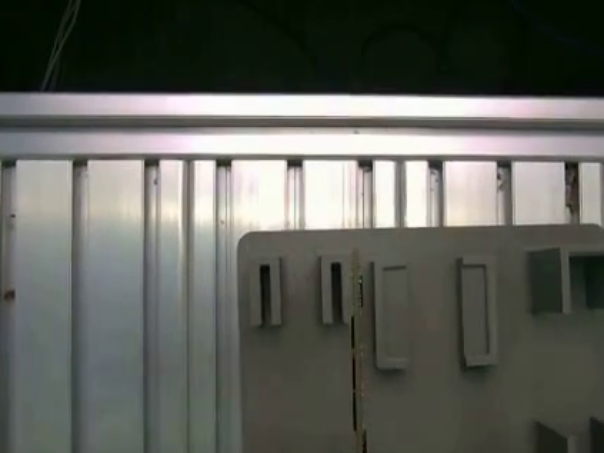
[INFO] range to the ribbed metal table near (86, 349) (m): 0.313
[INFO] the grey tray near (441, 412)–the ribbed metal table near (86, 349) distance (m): 0.199
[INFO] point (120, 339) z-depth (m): 0.313
